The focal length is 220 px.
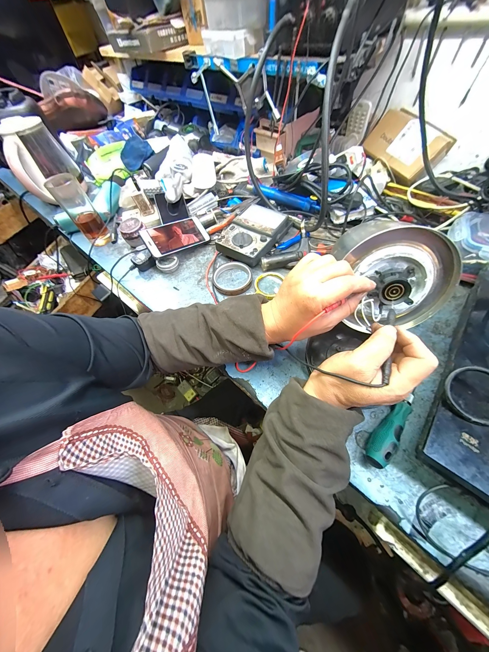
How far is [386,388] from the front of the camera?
8.96 inches

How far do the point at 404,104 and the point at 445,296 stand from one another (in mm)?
637

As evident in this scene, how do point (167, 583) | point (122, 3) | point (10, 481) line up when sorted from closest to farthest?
point (10, 481)
point (167, 583)
point (122, 3)

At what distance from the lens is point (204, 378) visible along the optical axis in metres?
1.210

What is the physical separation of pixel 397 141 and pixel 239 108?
494 mm

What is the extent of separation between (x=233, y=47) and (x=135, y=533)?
0.895 metres

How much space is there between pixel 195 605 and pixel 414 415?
0.339m

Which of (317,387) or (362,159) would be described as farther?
(362,159)

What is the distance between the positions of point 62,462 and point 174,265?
429mm

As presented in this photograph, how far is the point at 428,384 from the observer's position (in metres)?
0.340

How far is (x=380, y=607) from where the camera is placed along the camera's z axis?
76.0 cm

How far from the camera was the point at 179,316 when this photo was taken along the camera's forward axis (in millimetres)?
352

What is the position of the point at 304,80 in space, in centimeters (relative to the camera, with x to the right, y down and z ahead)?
(12.6, -51.6, 45.7)

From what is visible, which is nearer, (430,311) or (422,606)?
(430,311)

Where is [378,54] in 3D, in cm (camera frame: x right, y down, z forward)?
(29.2, -59.3, 47.6)

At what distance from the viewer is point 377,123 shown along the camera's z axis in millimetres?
589

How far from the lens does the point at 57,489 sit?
0.560 ft

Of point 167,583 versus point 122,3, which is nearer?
point 167,583

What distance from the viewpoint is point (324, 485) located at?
24.8 cm

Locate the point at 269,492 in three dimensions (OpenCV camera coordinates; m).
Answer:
(0.030, 0.197, 0.258)

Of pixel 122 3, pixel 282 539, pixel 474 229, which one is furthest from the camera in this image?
pixel 122 3

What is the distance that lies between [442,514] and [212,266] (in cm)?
55.3

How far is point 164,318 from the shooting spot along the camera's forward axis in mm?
348
